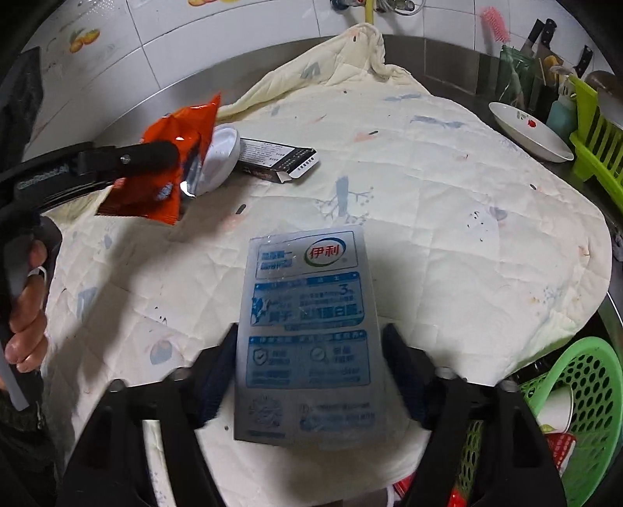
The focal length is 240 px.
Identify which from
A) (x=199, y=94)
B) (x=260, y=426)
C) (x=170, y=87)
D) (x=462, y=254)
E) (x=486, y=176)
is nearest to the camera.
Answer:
(x=260, y=426)

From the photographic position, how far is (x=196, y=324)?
6.14 inches

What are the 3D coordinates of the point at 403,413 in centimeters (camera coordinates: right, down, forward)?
(5.2, 8.3, 10.8)

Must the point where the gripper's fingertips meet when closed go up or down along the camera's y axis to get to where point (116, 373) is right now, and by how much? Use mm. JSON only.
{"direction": "down", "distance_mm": 56}

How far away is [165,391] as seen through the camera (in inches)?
2.40

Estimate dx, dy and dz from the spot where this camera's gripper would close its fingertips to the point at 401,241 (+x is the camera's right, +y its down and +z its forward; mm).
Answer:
(65, -53, 36)

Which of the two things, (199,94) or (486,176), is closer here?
(486,176)

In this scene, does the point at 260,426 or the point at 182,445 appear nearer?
the point at 182,445

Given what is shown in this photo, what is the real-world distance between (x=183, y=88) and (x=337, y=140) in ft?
0.989

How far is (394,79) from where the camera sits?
359 mm

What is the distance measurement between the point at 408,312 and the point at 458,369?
0.050 m

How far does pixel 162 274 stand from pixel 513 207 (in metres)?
0.335

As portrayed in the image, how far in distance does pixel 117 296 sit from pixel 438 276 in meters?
0.285

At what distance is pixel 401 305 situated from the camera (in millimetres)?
141

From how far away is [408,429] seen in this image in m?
0.103

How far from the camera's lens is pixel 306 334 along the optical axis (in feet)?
0.297

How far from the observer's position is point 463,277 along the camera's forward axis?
0.142 metres

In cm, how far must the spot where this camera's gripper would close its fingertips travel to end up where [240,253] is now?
9.0

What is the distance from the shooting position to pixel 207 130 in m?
0.126

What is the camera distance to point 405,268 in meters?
0.154

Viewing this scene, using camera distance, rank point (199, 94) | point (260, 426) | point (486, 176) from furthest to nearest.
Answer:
point (199, 94)
point (486, 176)
point (260, 426)

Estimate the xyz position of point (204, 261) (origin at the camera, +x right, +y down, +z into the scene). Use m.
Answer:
(-0.088, -0.004, 0.186)

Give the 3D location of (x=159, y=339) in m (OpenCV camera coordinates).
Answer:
(-0.117, 0.058, 0.153)

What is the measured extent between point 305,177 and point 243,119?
22.9 centimetres

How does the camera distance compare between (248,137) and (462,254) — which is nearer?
(462,254)

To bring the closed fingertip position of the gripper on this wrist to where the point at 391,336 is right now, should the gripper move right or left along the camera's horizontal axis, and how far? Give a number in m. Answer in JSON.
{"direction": "right", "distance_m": 0.033}

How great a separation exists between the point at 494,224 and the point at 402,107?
0.244 m
